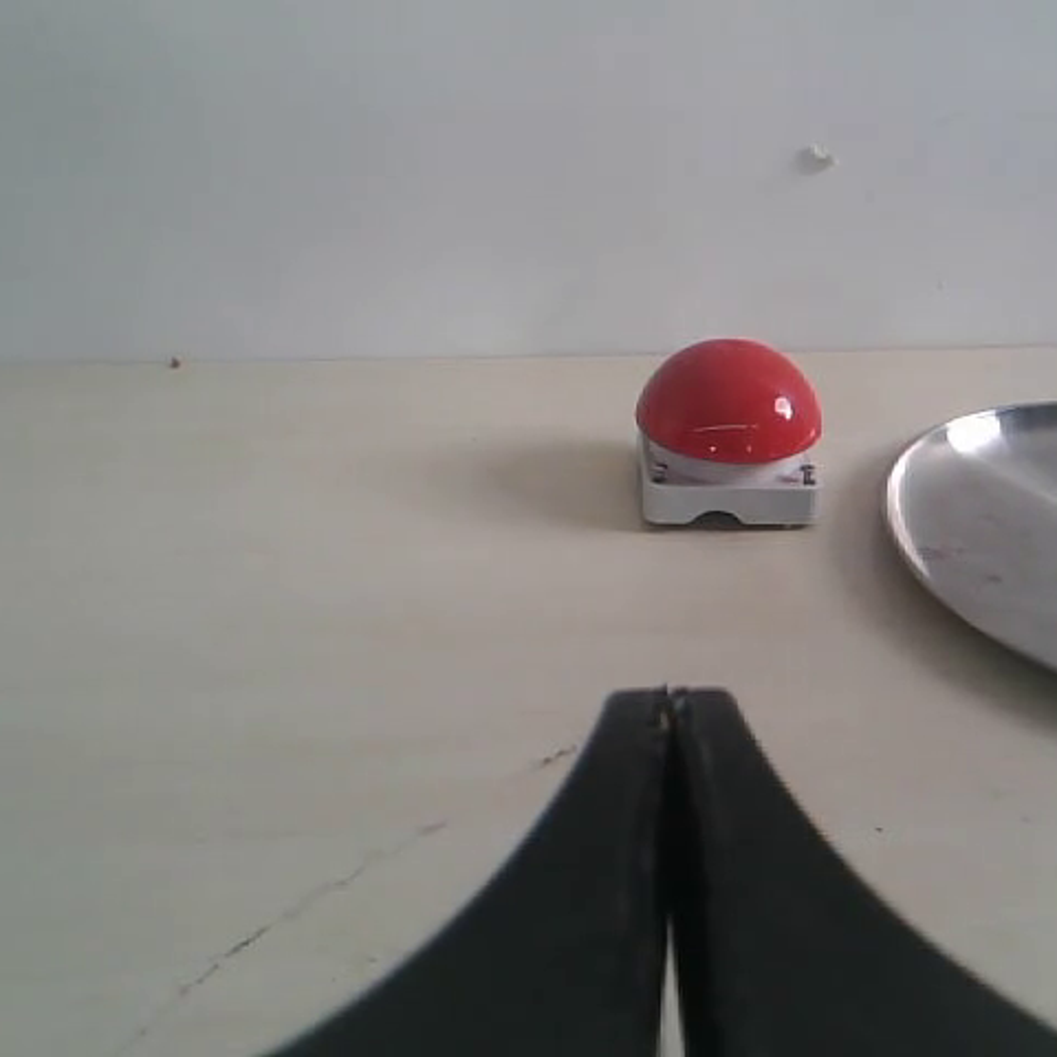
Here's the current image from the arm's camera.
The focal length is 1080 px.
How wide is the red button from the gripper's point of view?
8.8 centimeters.

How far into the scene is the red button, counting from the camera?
51.8 centimeters.

